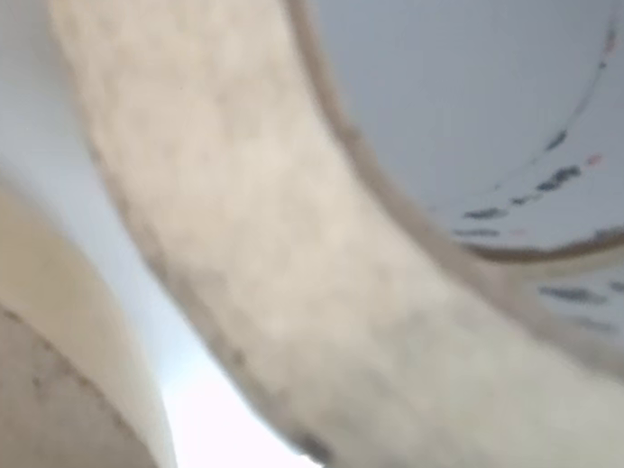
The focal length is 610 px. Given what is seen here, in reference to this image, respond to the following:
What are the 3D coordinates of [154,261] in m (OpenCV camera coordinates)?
(-0.011, 0.002, 0.041)

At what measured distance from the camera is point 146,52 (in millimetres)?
39

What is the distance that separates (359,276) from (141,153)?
0.017m

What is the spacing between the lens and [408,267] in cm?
4.6

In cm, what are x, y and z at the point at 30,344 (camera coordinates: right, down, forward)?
(-3.0, 1.2, 6.1)

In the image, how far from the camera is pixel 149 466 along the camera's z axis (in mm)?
69

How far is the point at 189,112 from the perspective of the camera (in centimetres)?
4.0

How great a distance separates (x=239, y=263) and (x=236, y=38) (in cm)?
1.4

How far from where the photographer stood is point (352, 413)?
0.154 ft

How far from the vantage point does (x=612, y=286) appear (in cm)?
8.3

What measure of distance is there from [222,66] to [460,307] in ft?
0.075

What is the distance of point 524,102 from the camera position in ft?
0.433

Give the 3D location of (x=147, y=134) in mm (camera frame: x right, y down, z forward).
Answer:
(-11, -6, 40)

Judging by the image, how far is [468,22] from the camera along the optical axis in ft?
0.413

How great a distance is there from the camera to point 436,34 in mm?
124
